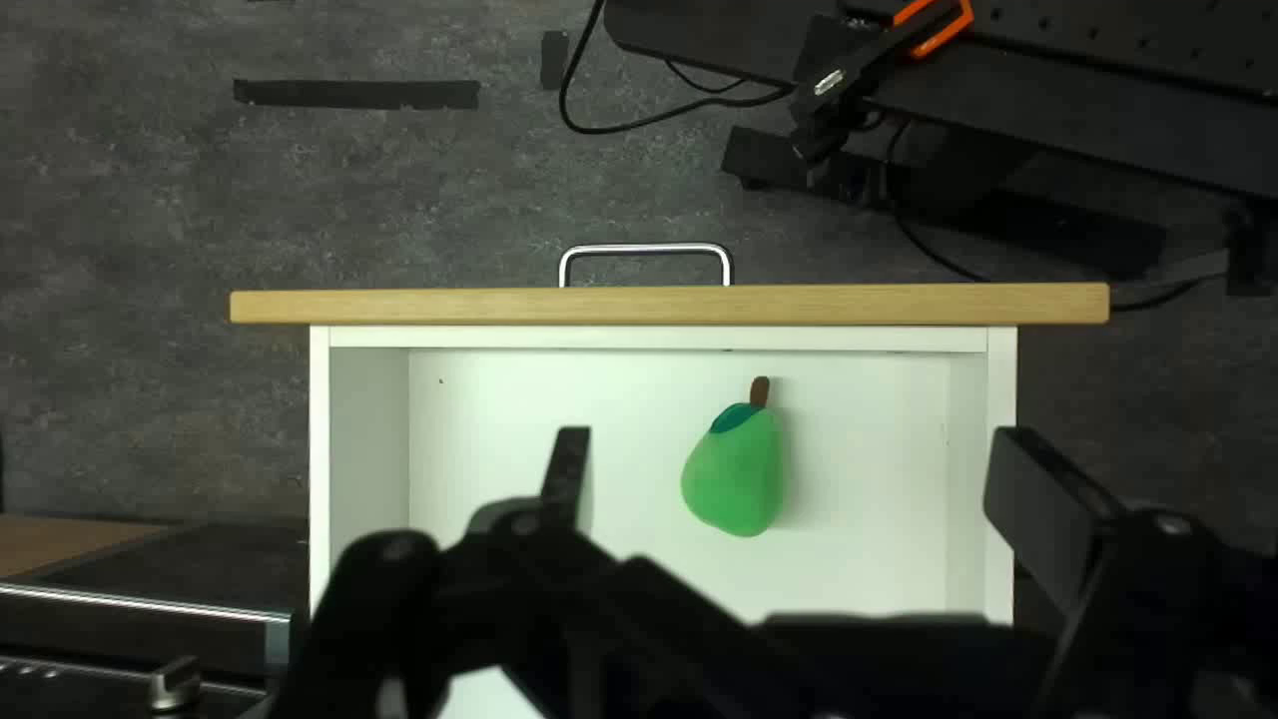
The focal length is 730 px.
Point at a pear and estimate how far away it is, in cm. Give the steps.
Pixel: (737, 474)
Edge pixels: (732, 404), (732, 534)
Size in the image = 534 - 404 = 130 px
Real size ≈ 7.4 cm
Distance from the camera = focal length · real size / size in the image = 730 · 7.4 / 130 = 41.6 cm
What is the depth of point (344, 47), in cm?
133.4
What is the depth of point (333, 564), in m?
0.44
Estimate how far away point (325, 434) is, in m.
0.44
